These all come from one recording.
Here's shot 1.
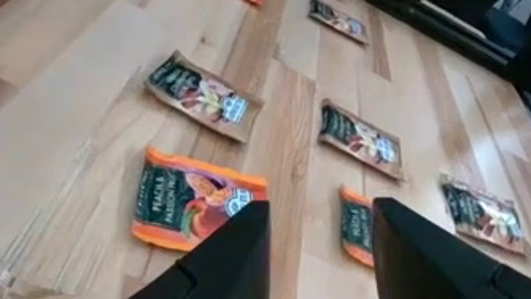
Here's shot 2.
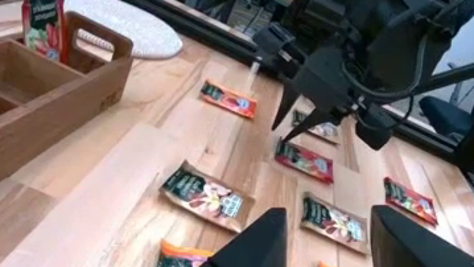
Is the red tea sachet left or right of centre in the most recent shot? Left
